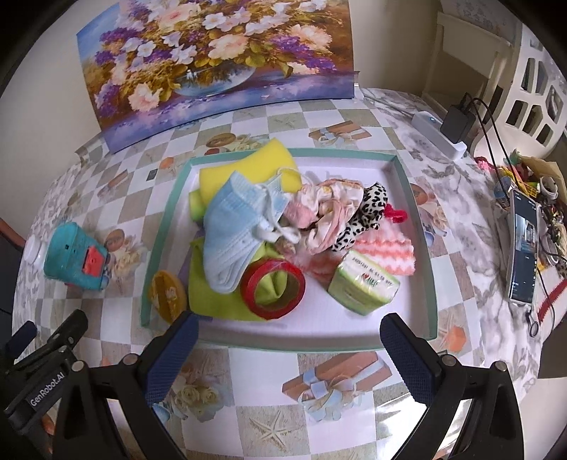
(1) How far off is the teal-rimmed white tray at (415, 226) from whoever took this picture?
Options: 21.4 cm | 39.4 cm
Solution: 21.4 cm
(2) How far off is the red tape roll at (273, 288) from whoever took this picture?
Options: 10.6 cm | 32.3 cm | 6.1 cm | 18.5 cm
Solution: 18.5 cm
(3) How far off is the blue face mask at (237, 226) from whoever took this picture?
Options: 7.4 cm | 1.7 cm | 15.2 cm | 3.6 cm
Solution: 15.2 cm
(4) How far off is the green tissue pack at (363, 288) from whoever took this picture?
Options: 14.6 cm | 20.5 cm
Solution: 14.6 cm
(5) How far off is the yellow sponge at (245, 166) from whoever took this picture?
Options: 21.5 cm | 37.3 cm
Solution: 21.5 cm
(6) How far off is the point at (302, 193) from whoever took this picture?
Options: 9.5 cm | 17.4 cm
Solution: 17.4 cm
